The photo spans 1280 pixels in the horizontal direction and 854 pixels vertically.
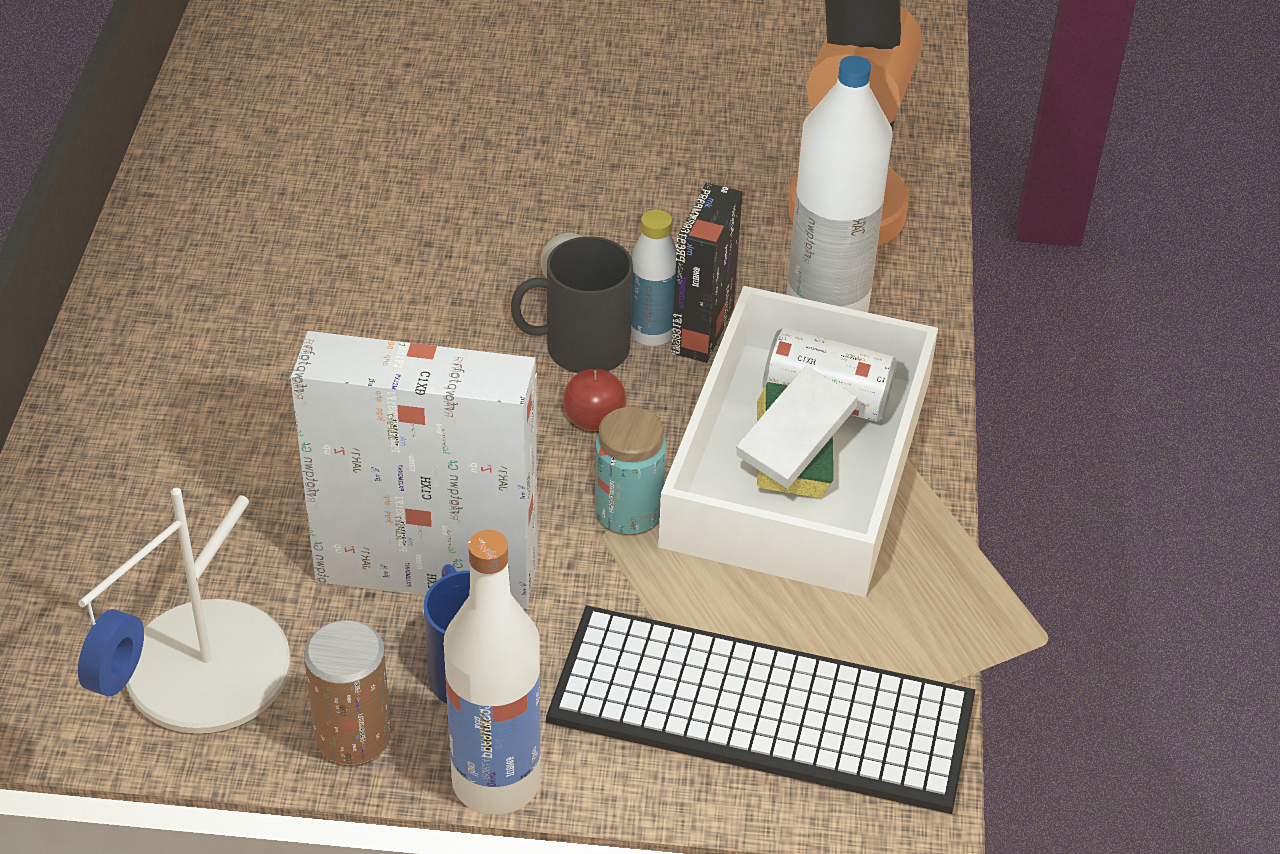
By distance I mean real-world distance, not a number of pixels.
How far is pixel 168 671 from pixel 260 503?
0.726 ft

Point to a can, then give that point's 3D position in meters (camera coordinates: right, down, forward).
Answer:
(836, 366), at (0.191, -0.059, 2.120)

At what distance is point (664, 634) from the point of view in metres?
1.957

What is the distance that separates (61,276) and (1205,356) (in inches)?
79.62

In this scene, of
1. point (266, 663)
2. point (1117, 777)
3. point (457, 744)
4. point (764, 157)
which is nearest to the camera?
point (457, 744)

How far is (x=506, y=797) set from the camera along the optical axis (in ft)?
5.979

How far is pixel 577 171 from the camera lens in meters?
2.443

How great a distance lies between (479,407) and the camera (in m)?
1.817

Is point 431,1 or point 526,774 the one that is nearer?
point 526,774

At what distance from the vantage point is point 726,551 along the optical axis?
6.655ft

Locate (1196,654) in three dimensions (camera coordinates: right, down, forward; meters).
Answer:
(0.802, 0.328, 3.139)

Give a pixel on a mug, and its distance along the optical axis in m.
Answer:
(581, 314), 2.156 m

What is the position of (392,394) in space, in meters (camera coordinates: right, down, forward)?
(-0.207, -0.027, 1.820)

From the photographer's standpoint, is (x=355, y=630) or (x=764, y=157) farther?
(x=764, y=157)

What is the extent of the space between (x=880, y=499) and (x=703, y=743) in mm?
292

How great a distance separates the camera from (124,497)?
81.86 inches

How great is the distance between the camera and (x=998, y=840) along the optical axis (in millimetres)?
2907

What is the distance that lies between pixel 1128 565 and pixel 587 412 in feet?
4.579

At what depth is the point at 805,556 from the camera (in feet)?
6.566
